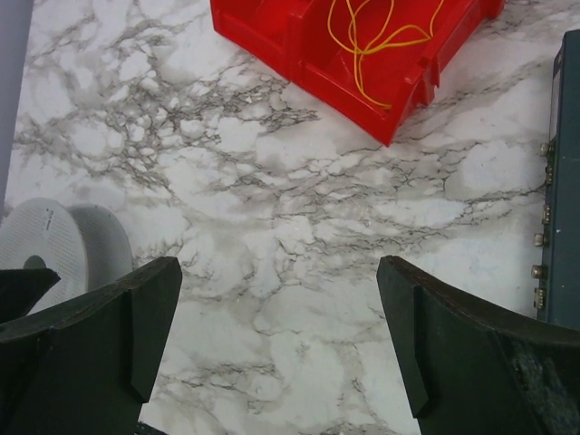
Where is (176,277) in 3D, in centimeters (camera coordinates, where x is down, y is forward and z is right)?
(2.4, 14.5, -4.7)

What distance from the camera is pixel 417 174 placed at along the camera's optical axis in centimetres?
32.3

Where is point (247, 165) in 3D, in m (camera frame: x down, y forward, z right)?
(-0.060, 0.398, -0.050)

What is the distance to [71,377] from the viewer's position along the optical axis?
7.7cm

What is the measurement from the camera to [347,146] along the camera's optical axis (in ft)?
1.154

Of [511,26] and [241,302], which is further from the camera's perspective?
[241,302]

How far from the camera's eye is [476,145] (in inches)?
11.98

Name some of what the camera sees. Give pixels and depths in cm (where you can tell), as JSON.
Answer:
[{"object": "white disc", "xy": [46, 240], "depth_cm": 43.2}, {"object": "cables", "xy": [376, 37]}, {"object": "red tray", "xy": [272, 37]}]

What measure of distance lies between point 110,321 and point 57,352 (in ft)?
0.067

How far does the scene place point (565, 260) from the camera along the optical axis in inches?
9.33

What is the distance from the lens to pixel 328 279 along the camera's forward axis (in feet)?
1.148

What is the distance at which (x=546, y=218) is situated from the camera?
26.1 cm

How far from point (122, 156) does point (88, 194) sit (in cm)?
8.2

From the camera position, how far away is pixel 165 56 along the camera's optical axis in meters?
0.464

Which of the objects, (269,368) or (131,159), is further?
(131,159)

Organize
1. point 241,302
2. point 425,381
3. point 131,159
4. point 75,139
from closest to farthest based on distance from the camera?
point 425,381
point 241,302
point 131,159
point 75,139

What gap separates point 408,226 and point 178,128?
0.300 metres

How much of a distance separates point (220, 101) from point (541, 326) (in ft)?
1.332
